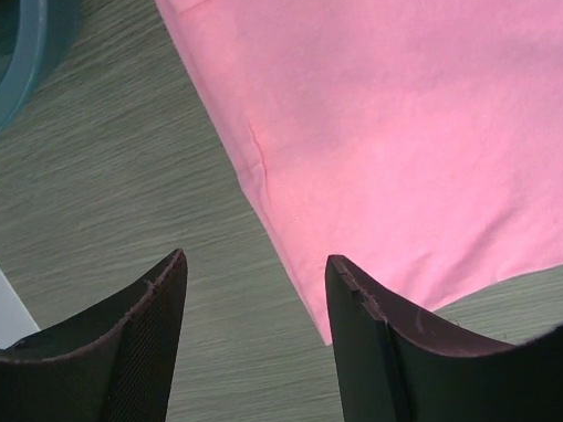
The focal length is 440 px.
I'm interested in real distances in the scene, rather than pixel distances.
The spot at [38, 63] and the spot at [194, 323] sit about 7.9 inches from each other.
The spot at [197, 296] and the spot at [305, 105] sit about 6.0 inches from each other.
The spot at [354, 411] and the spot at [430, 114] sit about 6.6 inches from each other.
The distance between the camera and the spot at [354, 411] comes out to 4.2 inches.
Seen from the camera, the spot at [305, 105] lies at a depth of 9.4 inches.
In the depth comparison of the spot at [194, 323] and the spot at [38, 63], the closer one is the spot at [38, 63].
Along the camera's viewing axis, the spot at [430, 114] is 9.0 inches out.
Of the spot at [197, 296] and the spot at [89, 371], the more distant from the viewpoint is the spot at [197, 296].
